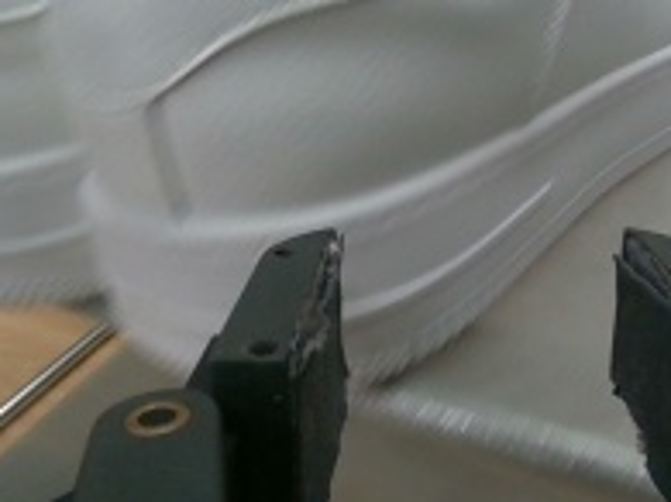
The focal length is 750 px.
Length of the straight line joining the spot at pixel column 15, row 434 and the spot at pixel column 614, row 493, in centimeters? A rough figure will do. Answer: 33cm
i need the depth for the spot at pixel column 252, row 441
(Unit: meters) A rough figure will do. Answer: 0.08m
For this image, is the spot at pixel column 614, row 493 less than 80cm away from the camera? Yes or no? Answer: yes
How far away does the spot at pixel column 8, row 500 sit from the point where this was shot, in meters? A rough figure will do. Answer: 0.40m
